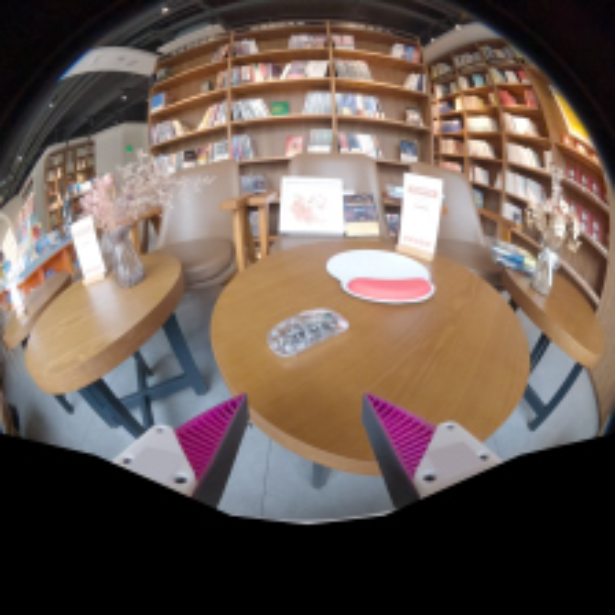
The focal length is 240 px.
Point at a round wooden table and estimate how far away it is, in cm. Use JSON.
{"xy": [385, 372], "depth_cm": 27.9}
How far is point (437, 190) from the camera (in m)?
0.476
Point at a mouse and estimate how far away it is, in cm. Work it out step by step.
Pixel: (306, 333)
Endpoints: (269, 347), (338, 313)
Size in pixels = sqrt((338 - 269)^2 + (347 - 313)^2) = 77 px
True size ≈ 11.1 cm
Depth = focal length * true size / size in pixels = 240 * 11.1 / 77 = 34.6 cm
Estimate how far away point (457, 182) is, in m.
1.049
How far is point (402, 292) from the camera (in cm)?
40.3
